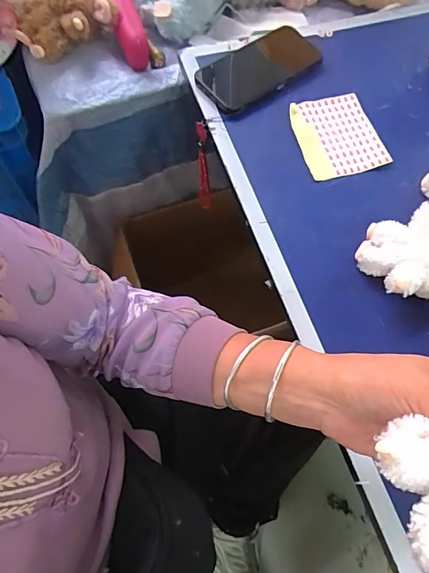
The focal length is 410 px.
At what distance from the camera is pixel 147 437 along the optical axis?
441 mm

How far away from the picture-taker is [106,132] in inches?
23.75

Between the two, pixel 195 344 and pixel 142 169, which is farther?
pixel 142 169

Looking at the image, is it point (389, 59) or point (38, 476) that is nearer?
point (38, 476)

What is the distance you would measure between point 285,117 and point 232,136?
0.074 metres

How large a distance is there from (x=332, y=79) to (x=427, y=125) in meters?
0.137

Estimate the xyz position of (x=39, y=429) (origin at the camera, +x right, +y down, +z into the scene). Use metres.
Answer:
(-0.111, 0.092, 0.267)

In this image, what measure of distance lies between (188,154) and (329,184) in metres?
0.294

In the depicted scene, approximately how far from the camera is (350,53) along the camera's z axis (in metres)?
0.574

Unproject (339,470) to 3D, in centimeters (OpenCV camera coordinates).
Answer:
(26.3, 38.8, 82.0)

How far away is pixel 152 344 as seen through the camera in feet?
1.137

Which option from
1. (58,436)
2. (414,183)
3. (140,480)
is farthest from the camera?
(414,183)

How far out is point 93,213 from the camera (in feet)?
2.317

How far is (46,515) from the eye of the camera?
0.892 feet

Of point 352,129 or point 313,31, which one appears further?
point 313,31

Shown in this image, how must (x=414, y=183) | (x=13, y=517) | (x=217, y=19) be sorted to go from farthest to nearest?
(x=217, y=19) > (x=414, y=183) > (x=13, y=517)

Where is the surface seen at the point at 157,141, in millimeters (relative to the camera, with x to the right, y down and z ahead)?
(-84, -217, 651)

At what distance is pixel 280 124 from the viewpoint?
526 mm

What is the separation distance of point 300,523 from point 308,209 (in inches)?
26.58

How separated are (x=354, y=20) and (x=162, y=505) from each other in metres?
0.672

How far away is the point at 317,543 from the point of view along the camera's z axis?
0.786 metres

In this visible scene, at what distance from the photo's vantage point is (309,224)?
0.464 m

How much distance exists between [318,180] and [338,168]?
1.20 inches
